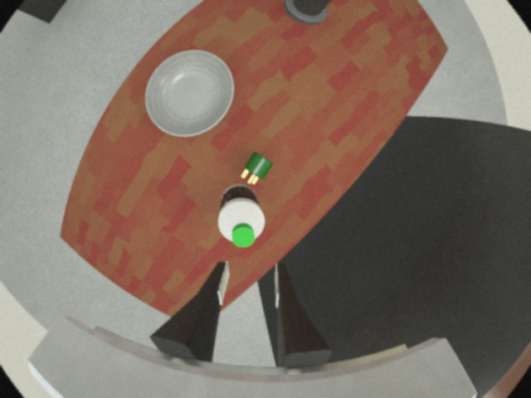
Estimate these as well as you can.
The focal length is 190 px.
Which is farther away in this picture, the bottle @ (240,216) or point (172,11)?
Point (172,11).
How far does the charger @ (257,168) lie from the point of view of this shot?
31.6 cm.
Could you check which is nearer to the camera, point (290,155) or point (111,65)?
Point (290,155).
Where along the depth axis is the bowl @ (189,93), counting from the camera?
29.0 cm.
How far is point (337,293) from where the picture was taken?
61.6 cm.
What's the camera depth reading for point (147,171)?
32.4 cm.
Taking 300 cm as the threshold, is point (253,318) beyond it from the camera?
No.
